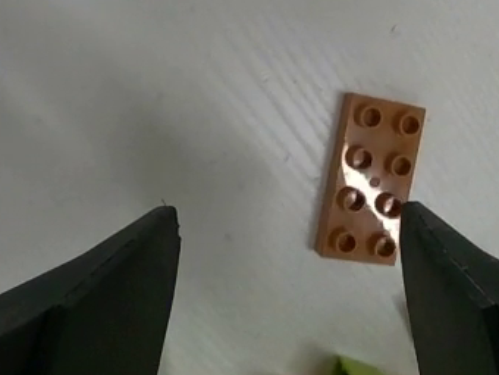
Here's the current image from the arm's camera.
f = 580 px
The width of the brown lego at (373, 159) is 3.3 cm.
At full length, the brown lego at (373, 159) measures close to 6.1 cm.
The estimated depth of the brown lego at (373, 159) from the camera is 21.7 cm.
